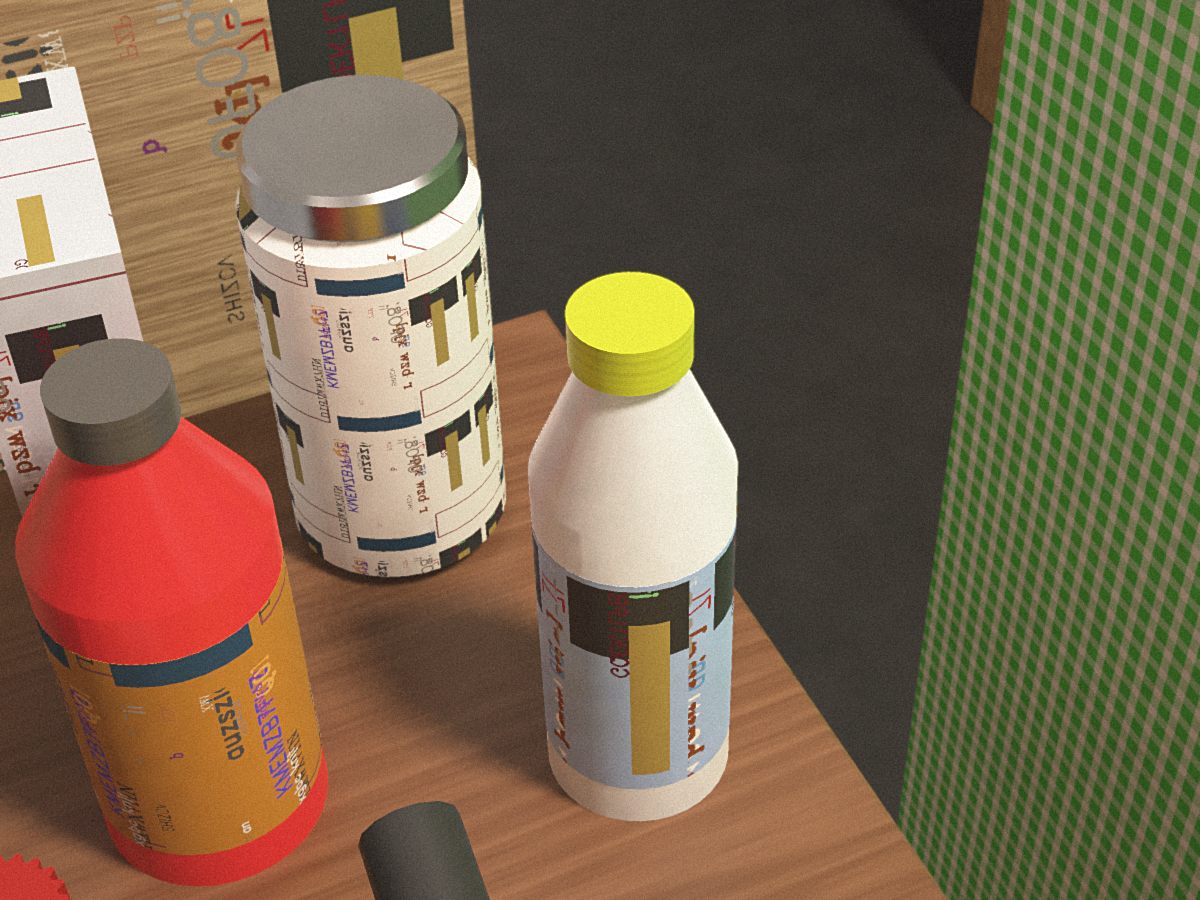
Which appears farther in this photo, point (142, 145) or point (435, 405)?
point (142, 145)

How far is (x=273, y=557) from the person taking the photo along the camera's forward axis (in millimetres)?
473

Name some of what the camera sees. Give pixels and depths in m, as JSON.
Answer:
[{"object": "jar", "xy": [375, 320], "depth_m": 0.528}]

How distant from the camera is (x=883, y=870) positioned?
20.53 inches

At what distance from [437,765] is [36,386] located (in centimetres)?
16.0

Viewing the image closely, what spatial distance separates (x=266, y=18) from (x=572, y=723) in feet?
1.02

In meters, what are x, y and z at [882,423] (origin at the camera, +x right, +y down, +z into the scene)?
(0.251, -0.024, 1.686)

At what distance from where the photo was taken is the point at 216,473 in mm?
458

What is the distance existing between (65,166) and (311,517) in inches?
5.86

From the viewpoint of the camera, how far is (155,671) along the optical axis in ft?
1.51

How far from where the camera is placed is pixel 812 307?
5.929ft

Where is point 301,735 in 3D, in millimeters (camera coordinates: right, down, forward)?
(-81, 77, 513)

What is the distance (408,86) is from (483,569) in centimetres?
15.7

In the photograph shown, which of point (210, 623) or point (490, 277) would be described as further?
point (490, 277)

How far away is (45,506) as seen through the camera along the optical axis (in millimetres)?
452

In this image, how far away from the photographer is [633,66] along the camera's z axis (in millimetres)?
2125

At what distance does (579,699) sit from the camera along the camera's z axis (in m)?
0.51

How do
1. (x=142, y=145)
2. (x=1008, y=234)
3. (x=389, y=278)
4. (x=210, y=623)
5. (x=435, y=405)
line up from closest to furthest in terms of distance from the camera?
(x=210, y=623) < (x=389, y=278) < (x=435, y=405) < (x=142, y=145) < (x=1008, y=234)
